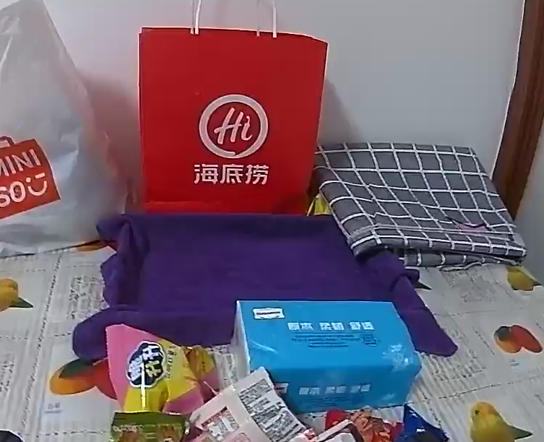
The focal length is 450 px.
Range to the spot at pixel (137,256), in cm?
51.5
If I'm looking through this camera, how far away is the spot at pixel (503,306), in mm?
554
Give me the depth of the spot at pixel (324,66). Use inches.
21.1
